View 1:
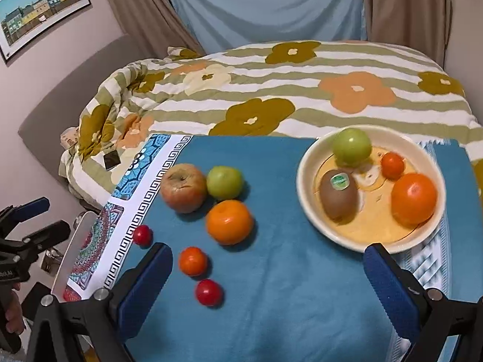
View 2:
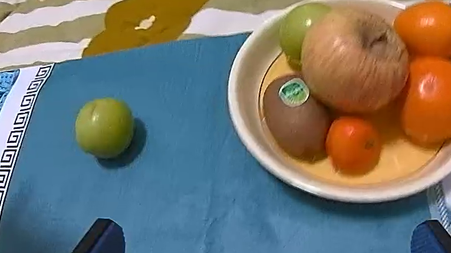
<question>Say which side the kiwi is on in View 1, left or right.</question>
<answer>right</answer>
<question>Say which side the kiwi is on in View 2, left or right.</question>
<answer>right</answer>
